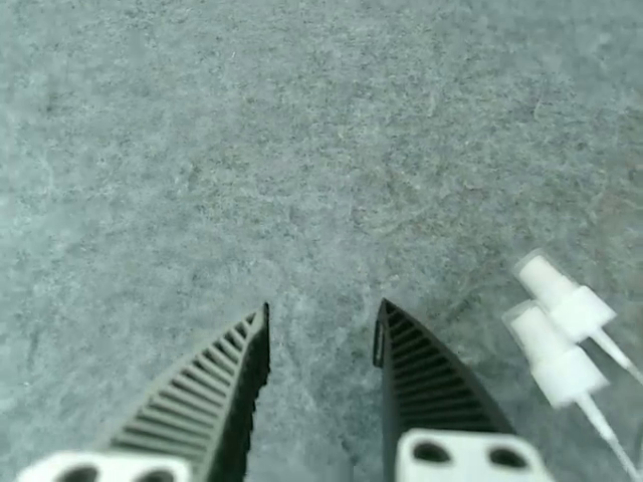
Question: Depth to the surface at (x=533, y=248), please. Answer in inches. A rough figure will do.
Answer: Close to 8 in.

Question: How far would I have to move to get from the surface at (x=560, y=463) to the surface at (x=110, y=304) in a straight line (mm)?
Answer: Around 183 mm, point to point.

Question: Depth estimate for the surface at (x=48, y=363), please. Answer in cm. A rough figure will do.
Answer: Depth: 18 cm.

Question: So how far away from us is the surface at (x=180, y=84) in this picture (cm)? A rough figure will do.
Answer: About 23 cm from the camera.

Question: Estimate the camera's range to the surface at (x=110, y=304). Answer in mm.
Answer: That's 188 mm.

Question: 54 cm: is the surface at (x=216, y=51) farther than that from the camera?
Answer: No

